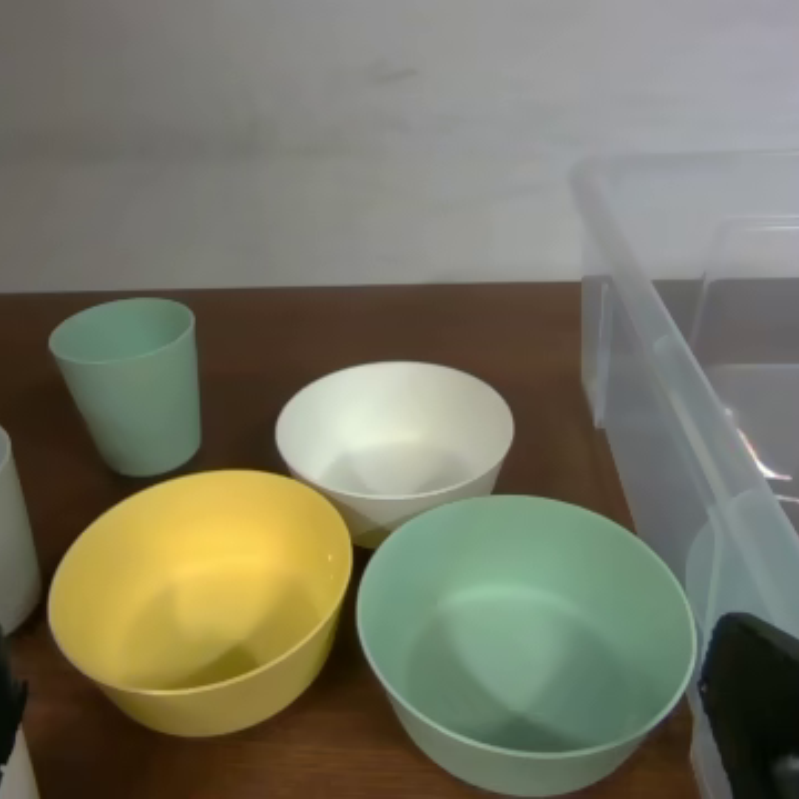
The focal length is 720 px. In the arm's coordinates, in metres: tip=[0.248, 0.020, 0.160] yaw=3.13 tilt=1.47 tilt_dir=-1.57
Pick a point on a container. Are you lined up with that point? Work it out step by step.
Container: at (527, 631)
Spot straight below the gripper: below the image
Gap right in the image: about 0.058 m
Gap up in the image: about 0.145 m
Image right, in the arm's axes = (cos(yaw), sin(yaw)) = (cos(3.13), sin(3.13)) = (-1.000, 0.012)
Image up, in the arm's axes = (-sin(yaw), cos(yaw)) = (-0.012, -1.000)
Move = gap right * image right + gap up * image up = 0.058 * (-1.000, 0.012) + 0.145 * (-0.012, -1.000) = (-0.060, -0.144) m
Target = tip + move = (0.248, 0.020) + (-0.060, -0.144) = (0.188, -0.124) m
Length of the move = sqrt((-0.060)^2 + (-0.144)^2) = 0.156 m
Lined up (within 0.02 m)? 0.156 >= 0.02, so no
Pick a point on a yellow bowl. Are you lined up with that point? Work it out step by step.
Yellow bowl: at (205, 573)
Spot straight below the gripper: below the image
Gap right in the image: about -0.080 m
Gap up in the image: about 0.164 m
Image right, in the arm's axes = (cos(yaw), sin(yaw)) = (cos(3.13), sin(3.13)) = (-1.000, 0.012)
Image up, in the arm's axes = (-sin(yaw), cos(yaw)) = (-0.012, -1.000)
Move = gap right * image right + gap up * image up = -0.080 * (-1.000, 0.012) + 0.164 * (-0.012, -1.000) = (0.078, -0.165) m
Target = tip + move = (0.248, 0.020) + (0.078, -0.165) = (0.326, -0.145) m
Length of the move = sqrt(0.078^2 + (-0.165)^2) = 0.183 m
Lined up (within 0.02 m)? 0.183 >= 0.02, so no
